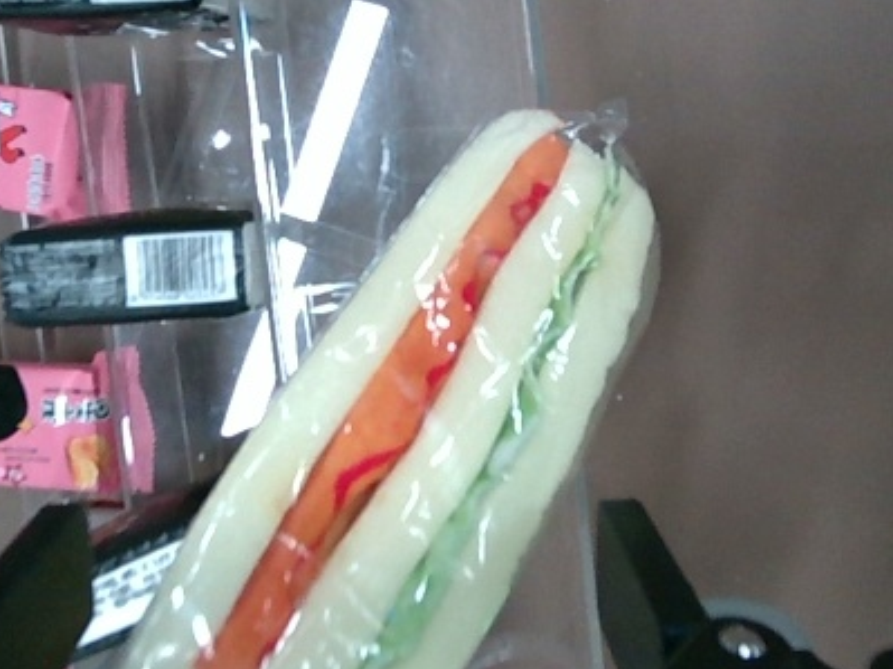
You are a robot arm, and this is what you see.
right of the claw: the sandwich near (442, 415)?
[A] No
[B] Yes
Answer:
B
